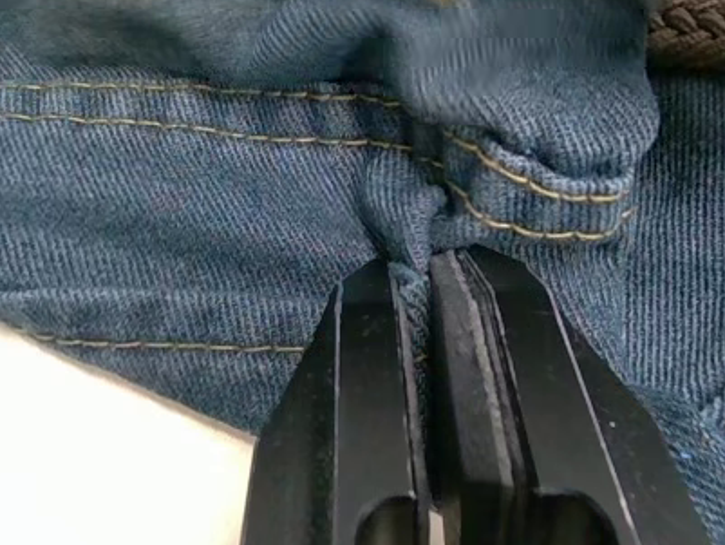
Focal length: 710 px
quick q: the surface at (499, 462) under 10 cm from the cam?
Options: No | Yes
Yes
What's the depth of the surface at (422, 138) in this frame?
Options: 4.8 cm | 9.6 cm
9.6 cm
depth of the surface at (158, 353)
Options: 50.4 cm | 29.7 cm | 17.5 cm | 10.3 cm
10.3 cm
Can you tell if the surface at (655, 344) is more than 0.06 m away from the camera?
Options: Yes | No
Yes
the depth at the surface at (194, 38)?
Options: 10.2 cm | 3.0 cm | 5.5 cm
10.2 cm
